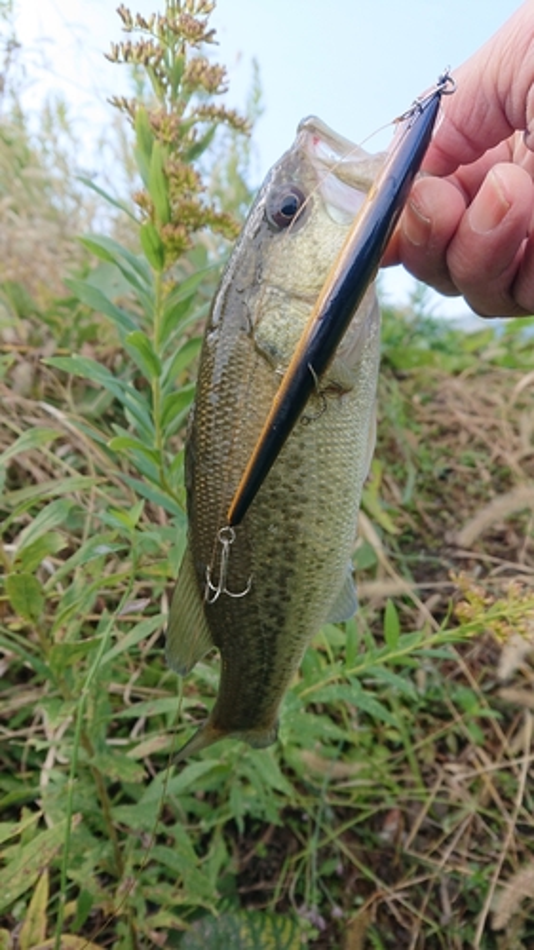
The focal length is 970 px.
From this vantage point, how far off is the fishing lure located at (344, 291)?
approximately 0.211 metres
Range to point (158, 42)?
approximately 0.261 metres
Can you measure point (261, 230) to the fishing lure located at (344, 291)?
approximately 0.075 metres
Point (287, 293) is less than 0.2 metres from camera, true?
no
Point (232, 316) — depth?
approximately 0.275 metres
Please tell me the depth of point (261, 230) as seen from the camera.
approximately 0.278 metres
